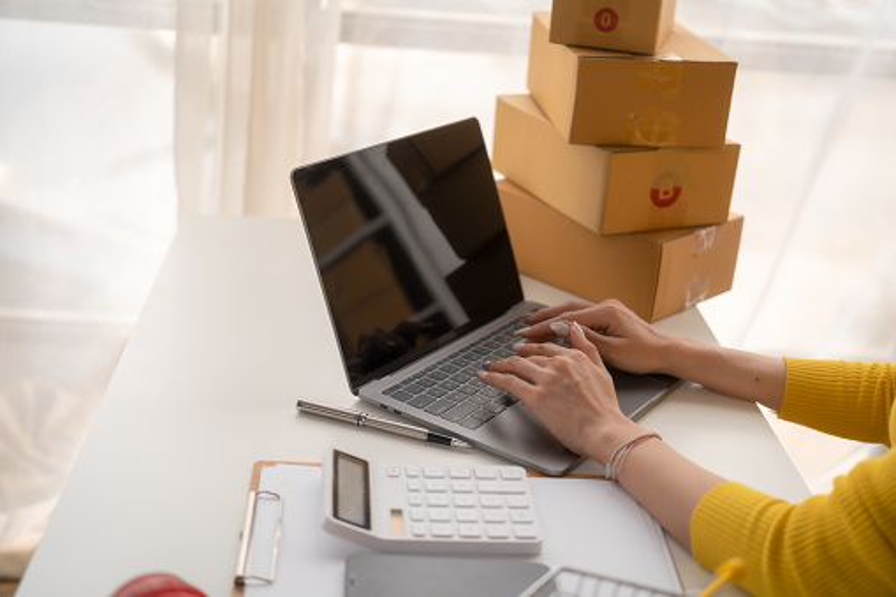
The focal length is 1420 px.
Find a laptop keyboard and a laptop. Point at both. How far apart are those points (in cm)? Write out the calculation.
Laptop keyboard: at (462, 381), depth ≈ 122.3 cm
Laptop: at (432, 287), depth ≈ 129.3 cm
Offset across the image ≈ 8.5 cm
Depth offset = 129.3 - 122.3 = 7.0 cm
Distance = √(offset across the image² + depth offset²) = √(8.5² + 7.0²) = 11.0 cm
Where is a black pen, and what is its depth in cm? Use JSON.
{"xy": [379, 423], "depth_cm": 115.2}
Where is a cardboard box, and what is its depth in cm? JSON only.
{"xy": [611, 175], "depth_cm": 137.0}
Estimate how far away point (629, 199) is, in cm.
139.1
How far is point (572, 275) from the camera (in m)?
1.459
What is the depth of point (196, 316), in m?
1.312
